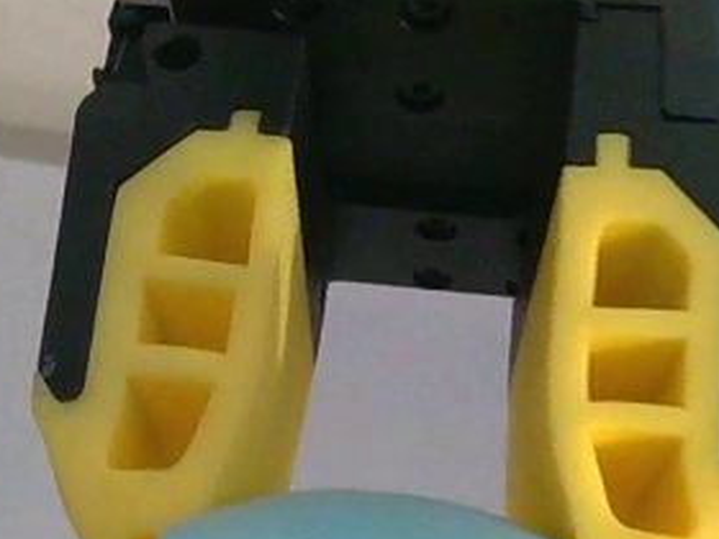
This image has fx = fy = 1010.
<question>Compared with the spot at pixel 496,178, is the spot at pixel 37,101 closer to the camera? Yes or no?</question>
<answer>No</answer>
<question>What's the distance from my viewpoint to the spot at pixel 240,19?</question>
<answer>It's about 13.2 centimetres away.</answer>
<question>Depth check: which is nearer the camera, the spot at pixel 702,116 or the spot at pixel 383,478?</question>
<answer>The spot at pixel 702,116 is closest.</answer>
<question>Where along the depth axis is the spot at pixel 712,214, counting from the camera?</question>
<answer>I'd say 11.3 centimetres.</answer>
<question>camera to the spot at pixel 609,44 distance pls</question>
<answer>It's roughly 12.2 centimetres from the lens.</answer>
